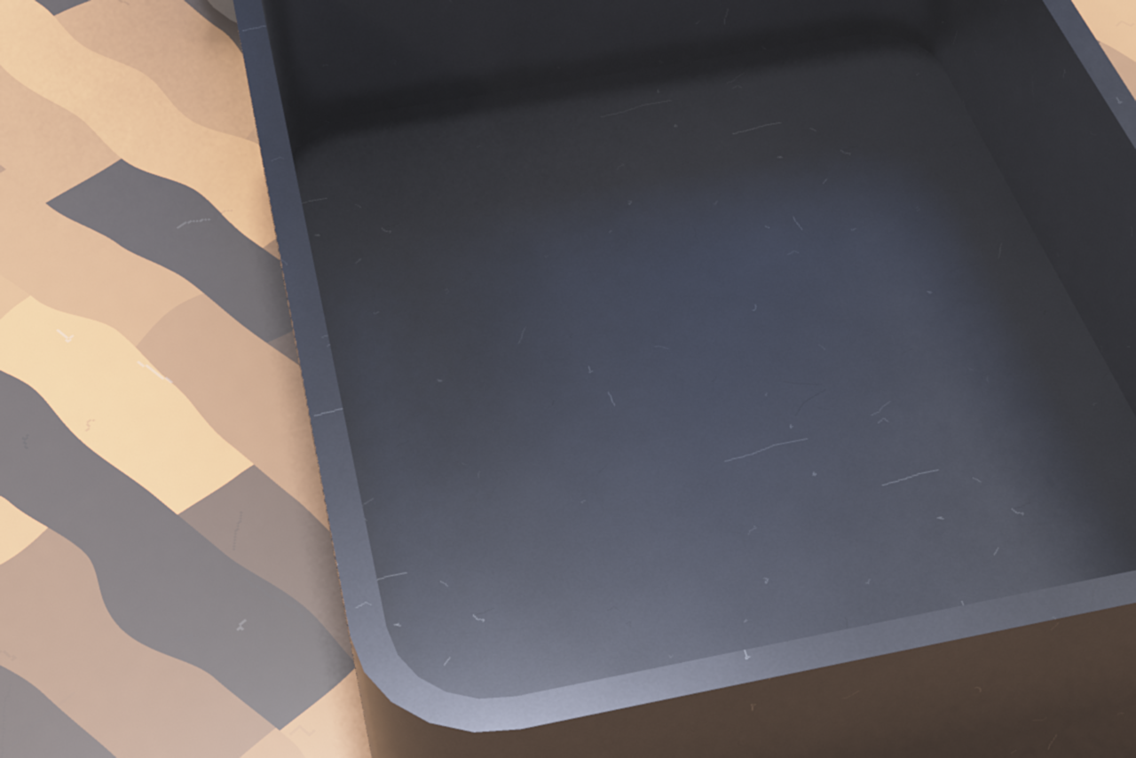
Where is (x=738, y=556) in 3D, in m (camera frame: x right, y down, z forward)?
(0.044, 0.046, 0.512)

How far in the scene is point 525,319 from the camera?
56.9 cm

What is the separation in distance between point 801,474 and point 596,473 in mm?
55

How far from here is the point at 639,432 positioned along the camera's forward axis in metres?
0.540

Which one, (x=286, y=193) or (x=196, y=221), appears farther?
(x=196, y=221)

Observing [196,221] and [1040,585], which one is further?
[196,221]

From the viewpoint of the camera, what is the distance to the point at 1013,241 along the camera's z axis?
0.586 metres

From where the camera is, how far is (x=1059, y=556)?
1.673 ft

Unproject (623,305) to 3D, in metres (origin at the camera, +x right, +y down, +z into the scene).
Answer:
(0.016, -0.021, 0.572)

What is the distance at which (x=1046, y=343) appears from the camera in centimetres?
55.9

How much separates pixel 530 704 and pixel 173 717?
0.404 feet

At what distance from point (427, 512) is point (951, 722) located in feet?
0.508

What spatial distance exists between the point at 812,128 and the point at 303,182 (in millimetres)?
160

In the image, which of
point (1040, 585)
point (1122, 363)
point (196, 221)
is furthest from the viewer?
point (196, 221)

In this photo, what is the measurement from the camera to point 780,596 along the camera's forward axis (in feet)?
1.651

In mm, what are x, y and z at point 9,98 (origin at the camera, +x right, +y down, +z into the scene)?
(-182, -91, 642)

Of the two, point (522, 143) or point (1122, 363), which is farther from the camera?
point (522, 143)

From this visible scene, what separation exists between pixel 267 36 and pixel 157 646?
6.73 inches

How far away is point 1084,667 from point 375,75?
0.985 ft

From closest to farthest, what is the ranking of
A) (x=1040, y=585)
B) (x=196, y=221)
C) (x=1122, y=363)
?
(x=1040, y=585), (x=1122, y=363), (x=196, y=221)

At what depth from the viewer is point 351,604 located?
0.420 metres

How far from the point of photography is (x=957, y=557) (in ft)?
1.674

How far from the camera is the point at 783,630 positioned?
0.496m
